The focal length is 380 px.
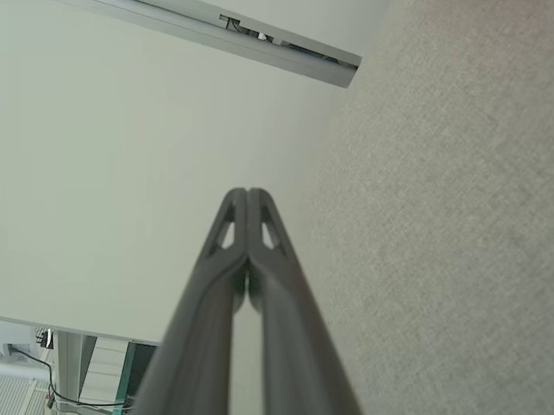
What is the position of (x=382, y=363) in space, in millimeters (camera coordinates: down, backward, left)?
(92, -232, -61)

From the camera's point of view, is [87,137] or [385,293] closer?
[385,293]

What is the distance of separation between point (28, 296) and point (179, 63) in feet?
2.827

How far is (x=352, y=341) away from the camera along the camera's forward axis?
0.861ft

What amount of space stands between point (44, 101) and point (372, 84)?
633 mm

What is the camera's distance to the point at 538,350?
0.151m

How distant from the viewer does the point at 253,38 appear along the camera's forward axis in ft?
2.075

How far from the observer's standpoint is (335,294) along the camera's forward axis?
300 millimetres

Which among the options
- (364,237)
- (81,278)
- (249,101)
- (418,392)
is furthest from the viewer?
(81,278)

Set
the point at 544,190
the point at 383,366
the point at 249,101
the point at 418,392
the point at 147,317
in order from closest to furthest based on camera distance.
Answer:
the point at 544,190
the point at 418,392
the point at 383,366
the point at 249,101
the point at 147,317

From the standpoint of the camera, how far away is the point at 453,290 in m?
0.194

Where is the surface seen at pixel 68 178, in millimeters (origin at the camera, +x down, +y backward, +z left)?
(-63, -795, 459)

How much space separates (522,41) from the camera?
0.181 m

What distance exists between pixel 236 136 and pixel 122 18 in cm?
29.3

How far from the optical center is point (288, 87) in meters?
0.690

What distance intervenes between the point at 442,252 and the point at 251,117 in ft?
1.891

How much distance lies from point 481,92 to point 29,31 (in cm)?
69.5

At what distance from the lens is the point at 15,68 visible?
0.625m

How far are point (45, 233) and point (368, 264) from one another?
2.946ft

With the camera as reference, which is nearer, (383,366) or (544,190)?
(544,190)

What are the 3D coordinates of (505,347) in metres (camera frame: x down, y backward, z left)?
(0.058, -0.164, -0.094)

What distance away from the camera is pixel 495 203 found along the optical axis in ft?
0.588
